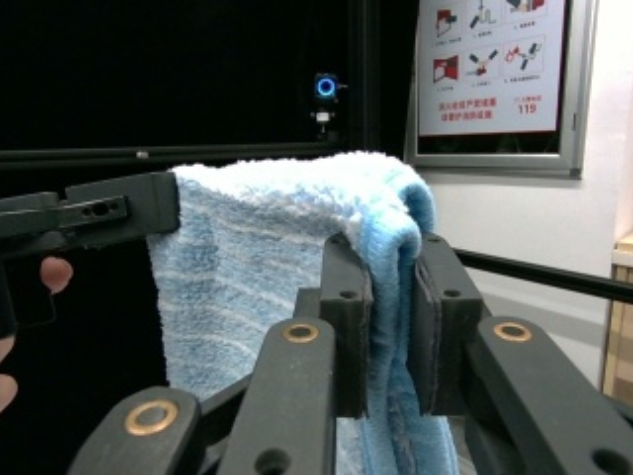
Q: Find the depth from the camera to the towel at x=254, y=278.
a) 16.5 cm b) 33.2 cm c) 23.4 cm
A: a)
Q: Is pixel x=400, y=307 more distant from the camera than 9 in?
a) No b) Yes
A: a)
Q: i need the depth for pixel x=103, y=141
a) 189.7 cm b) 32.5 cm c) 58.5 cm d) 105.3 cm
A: d)
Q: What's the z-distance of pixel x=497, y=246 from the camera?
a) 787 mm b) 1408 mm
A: b)
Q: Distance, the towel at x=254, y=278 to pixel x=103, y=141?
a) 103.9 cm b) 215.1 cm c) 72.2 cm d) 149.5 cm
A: a)
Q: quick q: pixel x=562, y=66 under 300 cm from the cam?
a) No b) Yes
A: b)
